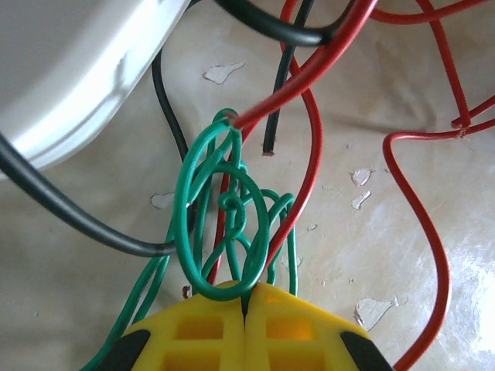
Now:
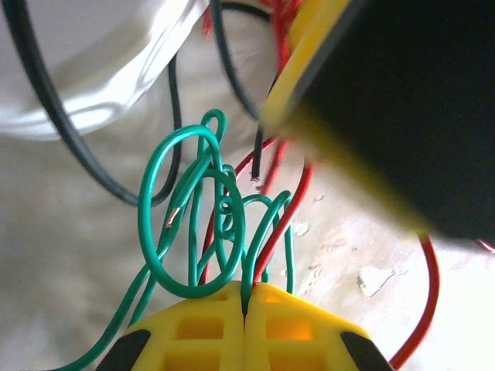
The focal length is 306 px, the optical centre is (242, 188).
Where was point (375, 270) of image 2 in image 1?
[373, 302]
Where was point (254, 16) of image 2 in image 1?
[238, 21]
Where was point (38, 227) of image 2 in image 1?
out of view
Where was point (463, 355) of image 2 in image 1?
out of view
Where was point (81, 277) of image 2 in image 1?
[43, 332]
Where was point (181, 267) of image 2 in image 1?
hidden
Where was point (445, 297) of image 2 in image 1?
[446, 326]
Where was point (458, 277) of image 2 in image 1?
[460, 304]
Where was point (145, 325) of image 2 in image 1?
on the gripper
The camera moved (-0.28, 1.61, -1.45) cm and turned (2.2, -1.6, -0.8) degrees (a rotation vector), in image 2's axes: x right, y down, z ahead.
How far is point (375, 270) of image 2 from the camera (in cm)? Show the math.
Match in image 1: (373, 302)
Lens distortion: small
Without the rotation = (373, 302) rotated by (-2.2, 1.6, 0.8) degrees = (384, 319)
Disparity in y = 319 - 270 = 49 px
Pixels from centre = 319 - 188 = 131 px
Depth = (focal length * move down - pixels from centre * move ahead) / disparity = (306 * 1.61 - 131 * (-1.45)) / 49 = (492.66 - (-189.95)) / 49 = 682.61 / 49 = 13.9 cm
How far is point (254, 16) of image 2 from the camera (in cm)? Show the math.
Match in image 1: (238, 21)
Lens distortion: small
Without the rotation = (238, 21) rotated by (-2.2, 1.6, 0.8) degrees = (249, 36)
Disparity in y = 36 - 16 = 20 px
Pixels from centre = 36 - 188 = -152 px
Depth = (focal length * move down - pixels from centre * move ahead) / disparity = (306 * 1.61 - (-152) * (-1.45)) / 20 = (492.66 - 220.4) / 20 = 272.26 / 20 = 13.6 cm
